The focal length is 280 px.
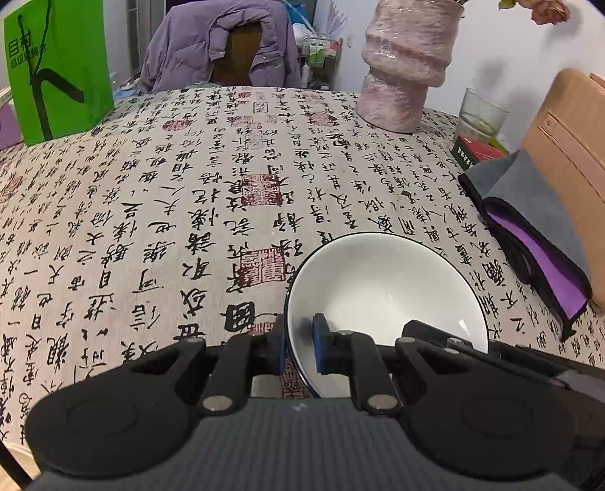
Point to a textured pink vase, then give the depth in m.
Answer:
(405, 64), 0.319 m

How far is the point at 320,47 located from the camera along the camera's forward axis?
146.3 cm

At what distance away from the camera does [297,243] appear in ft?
0.78

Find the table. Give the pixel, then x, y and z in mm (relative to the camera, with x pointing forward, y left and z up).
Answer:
(189,189), at (268, 113, 63)

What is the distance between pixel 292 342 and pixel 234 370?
0.05 m

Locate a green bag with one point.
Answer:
[57,68]

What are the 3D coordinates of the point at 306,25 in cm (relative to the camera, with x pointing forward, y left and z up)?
(163.5, -3.6, 170.4)

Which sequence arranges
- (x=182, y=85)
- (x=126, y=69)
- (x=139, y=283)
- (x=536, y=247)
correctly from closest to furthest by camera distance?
(x=139, y=283), (x=536, y=247), (x=182, y=85), (x=126, y=69)

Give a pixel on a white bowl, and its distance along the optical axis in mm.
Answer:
(382, 291), 181 mm

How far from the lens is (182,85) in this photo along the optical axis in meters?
0.84

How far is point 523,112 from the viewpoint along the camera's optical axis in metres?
0.43

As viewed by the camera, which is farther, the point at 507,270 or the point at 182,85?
the point at 182,85

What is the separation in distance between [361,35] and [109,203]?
1612 mm

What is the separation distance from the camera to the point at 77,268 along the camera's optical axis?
19.1 centimetres

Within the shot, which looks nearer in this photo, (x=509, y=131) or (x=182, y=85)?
(x=509, y=131)

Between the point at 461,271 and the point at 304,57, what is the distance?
1835 millimetres

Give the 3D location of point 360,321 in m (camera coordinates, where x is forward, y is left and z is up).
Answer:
(0.174, -0.038, -0.045)

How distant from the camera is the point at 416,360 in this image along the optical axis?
79mm

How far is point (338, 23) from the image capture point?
1.50m

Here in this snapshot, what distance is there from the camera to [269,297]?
0.665 feet

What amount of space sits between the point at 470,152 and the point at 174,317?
436 mm
